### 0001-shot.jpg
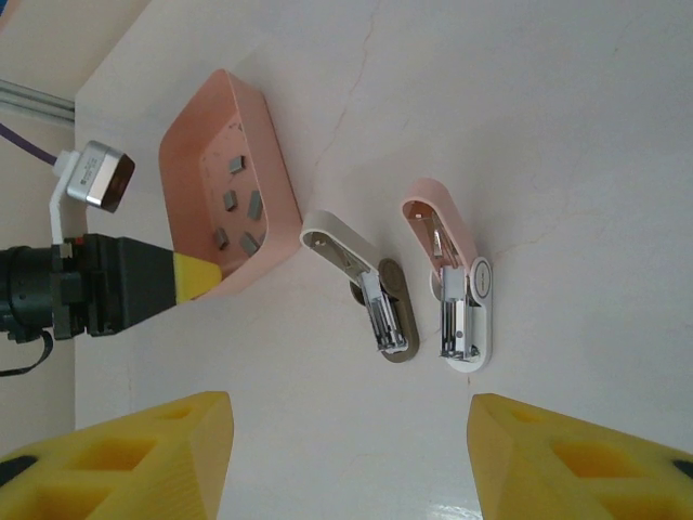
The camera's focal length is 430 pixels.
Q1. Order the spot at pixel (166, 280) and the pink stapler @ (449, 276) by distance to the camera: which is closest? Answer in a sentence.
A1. In this photo, of the spot at pixel (166, 280) and the pink stapler @ (449, 276), the one closer to the camera is the pink stapler @ (449, 276).

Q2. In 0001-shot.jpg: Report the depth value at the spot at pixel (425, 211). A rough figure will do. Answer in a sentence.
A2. Relative to the camera, the spot at pixel (425, 211) sits at a depth of 21 cm.

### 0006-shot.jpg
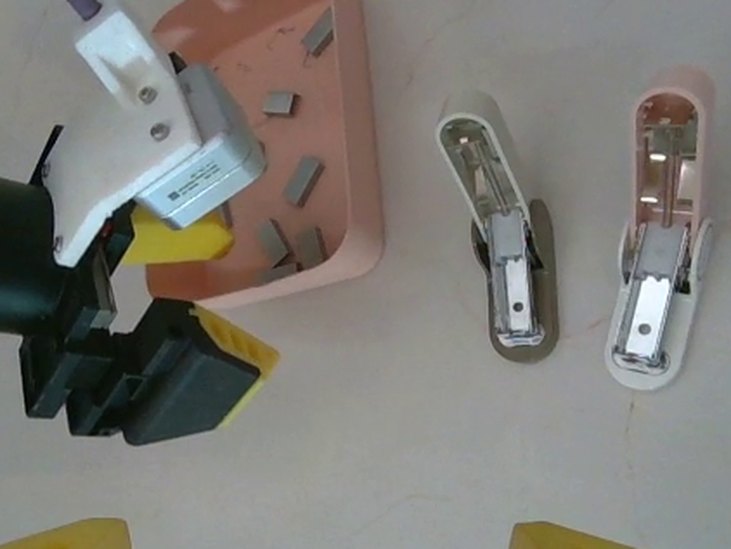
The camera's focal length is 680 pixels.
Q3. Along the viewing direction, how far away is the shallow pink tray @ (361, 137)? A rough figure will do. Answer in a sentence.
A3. From the lens, the shallow pink tray @ (361, 137) is about 34 cm away.

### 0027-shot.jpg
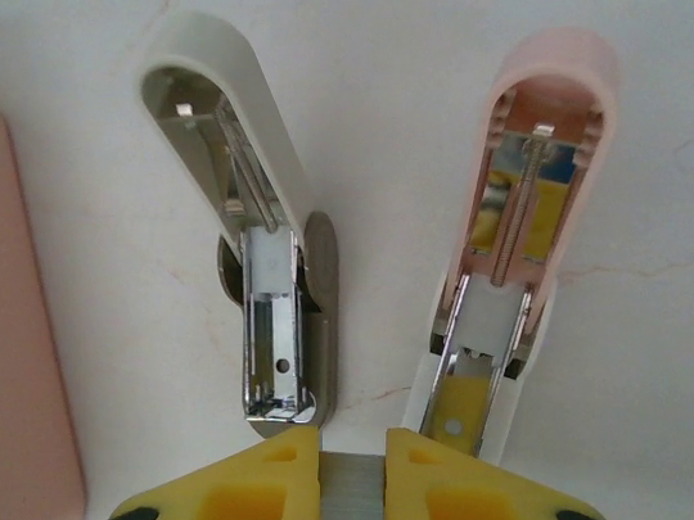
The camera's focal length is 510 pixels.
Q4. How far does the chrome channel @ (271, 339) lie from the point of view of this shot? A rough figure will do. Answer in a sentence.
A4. The chrome channel @ (271, 339) sits 14 cm from the camera.

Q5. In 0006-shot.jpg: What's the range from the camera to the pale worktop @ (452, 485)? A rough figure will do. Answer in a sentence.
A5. Measured from the camera, the pale worktop @ (452, 485) is 30 cm away.

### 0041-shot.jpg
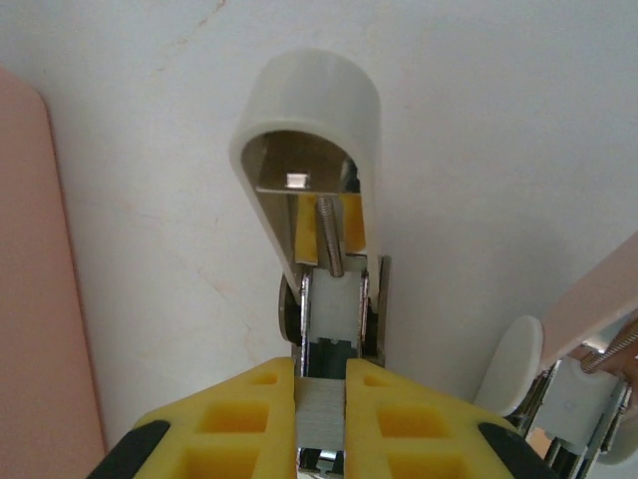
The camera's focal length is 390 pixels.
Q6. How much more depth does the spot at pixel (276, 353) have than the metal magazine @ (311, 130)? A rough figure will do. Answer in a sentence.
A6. Subtracting the depth of the metal magazine @ (311, 130) from that of the spot at pixel (276, 353) gives 7 cm.

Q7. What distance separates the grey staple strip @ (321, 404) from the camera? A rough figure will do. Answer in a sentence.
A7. The distance from the camera to the grey staple strip @ (321, 404) is 9 cm.

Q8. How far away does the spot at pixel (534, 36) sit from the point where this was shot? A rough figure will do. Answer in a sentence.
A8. Seen from the camera, the spot at pixel (534, 36) lies at a depth of 11 cm.

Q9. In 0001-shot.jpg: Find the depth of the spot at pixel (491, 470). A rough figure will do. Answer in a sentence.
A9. The range from the camera to the spot at pixel (491, 470) is 8 cm.

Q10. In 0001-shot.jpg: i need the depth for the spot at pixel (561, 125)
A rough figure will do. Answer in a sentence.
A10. Seen from the camera, the spot at pixel (561, 125) lies at a depth of 23 cm.

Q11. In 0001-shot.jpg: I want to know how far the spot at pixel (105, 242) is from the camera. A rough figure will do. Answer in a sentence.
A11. The z-distance from the camera to the spot at pixel (105, 242) is 27 cm.

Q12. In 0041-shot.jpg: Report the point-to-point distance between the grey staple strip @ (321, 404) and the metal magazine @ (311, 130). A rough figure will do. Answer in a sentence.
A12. The direct distance between the grey staple strip @ (321, 404) and the metal magazine @ (311, 130) works out to 7 cm.

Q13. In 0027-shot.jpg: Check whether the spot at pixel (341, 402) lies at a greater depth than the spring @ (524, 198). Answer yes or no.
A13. yes

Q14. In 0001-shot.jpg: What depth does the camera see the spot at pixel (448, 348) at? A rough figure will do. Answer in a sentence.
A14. The camera sees the spot at pixel (448, 348) at a depth of 24 cm.

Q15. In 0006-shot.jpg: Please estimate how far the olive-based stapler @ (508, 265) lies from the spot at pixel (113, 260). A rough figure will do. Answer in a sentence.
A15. The direct distance between the olive-based stapler @ (508, 265) and the spot at pixel (113, 260) works out to 16 cm.

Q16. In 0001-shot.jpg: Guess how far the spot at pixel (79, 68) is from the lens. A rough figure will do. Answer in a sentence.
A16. The spot at pixel (79, 68) is at a depth of 72 cm.

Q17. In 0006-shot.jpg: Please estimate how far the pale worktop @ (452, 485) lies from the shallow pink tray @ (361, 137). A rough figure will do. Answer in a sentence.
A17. The pale worktop @ (452, 485) and the shallow pink tray @ (361, 137) sit about 17 cm from each other.

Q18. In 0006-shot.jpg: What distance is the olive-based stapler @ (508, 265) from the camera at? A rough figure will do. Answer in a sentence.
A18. Looking through the camera, the olive-based stapler @ (508, 265) is about 28 cm away.

